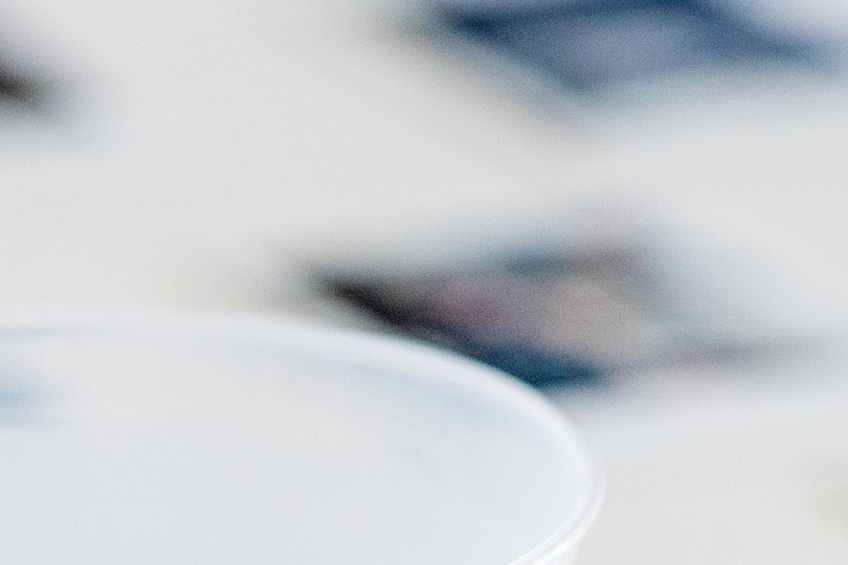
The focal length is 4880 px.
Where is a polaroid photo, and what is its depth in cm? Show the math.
Location: (582, 310)
Opposite edges: (306, 288), (844, 325)
Span in pixels = √((844 - 306)² + (325 - 288)²) = 539 px
Real span ≈ 6.8 cm
Depth = focal length · real span / span in pixels = 4880 · 6.8 / 539 = 61.6 cm
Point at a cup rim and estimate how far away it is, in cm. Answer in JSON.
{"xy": [23, 325], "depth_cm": 37.9}
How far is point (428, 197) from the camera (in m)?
0.670
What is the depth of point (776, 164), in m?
0.683
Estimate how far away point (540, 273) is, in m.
0.628
